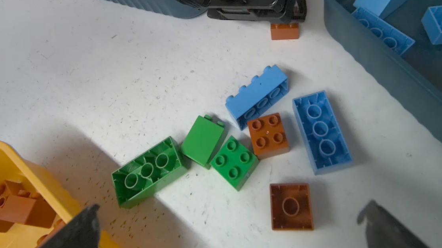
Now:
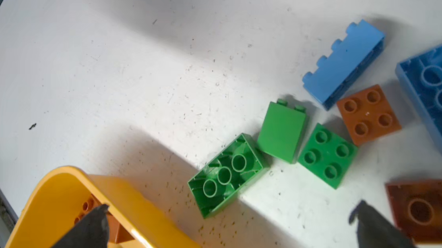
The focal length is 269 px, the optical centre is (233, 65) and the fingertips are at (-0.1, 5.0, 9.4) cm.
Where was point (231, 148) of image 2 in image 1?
[158, 149]
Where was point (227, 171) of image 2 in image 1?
[150, 166]
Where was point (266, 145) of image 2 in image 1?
[188, 149]
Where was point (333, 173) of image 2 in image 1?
[235, 174]
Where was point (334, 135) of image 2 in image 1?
[240, 145]
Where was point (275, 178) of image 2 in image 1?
[190, 180]
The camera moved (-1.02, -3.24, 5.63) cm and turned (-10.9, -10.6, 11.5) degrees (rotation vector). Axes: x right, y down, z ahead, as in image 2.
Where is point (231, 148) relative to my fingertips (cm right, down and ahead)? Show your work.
Match in image 1: (158, 149)
Lens distortion: small
With the camera's turn undone = (158, 149) rotated by (10.9, 10.6, -11.5) degrees = (223, 101)
Shift in y = 101 - 148 = -47 px
Pixels from centre = 101 - 65 = 36 px
Depth = (focal length * move down - pixels from centre * move ahead) / shift = (269 * (-3.24) - 36 * 5.63) / (-47) = (-871.56 - 202.68) / (-47) = -1074.24 / (-47) = 22.9 cm
Right of the camera ~ -0.1 cm
Down from the camera ~ 6.7 cm
From the fingertips = (right, down, depth) - fingertips = (-0.1, 6.7, 22.9) - (-0.1, 5.0, 9.4) = (0.0, 1.7, 13.5) cm
Would closing now pinch that exact spot? no
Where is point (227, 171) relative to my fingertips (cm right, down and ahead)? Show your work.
Match in image 1: (150, 166)
Lens distortion: small
With the camera's turn undone = (150, 166) rotated by (10.9, 10.6, -11.5) degrees = (220, 117)
Shift in y = 117 - 171 = -54 px
Pixels from centre = 117 - 65 = 52 px
Depth = (focal length * move down - pixels from centre * move ahead) / shift = (269 * (-3.24) - 52 * 5.63) / (-54) = (-871.56 - 292.76) / (-54) = -1164.32 / (-54) = 21.6 cm
Right of the camera ~ -0.5 cm
Down from the camera ~ 7.9 cm
From the fingertips = (right, down, depth) - fingertips = (-0.5, 7.9, 21.6) - (-0.1, 5.0, 9.4) = (-0.4, 2.9, 12.2) cm
Would closing now pinch that exact spot? no
